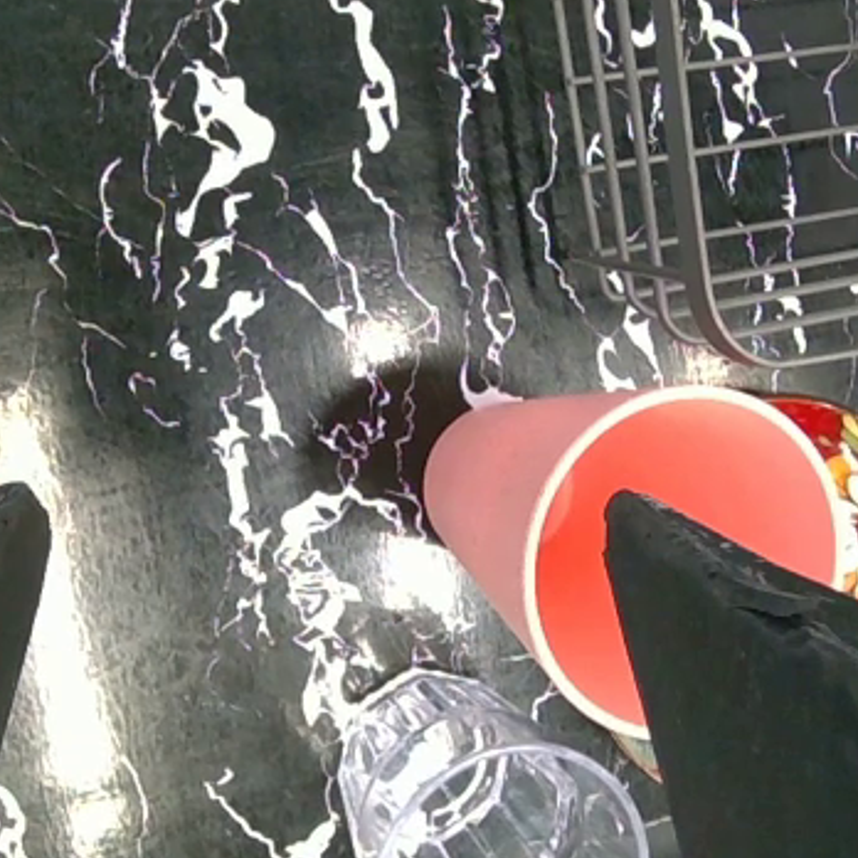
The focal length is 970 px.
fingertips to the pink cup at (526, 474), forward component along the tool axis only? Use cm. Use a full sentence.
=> Ignoring sideways offset, the pink cup at (526, 474) is ahead of the fingertips along the gripper's pointing direction by 5.9 centimeters.
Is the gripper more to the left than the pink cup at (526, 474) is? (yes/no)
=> Yes.
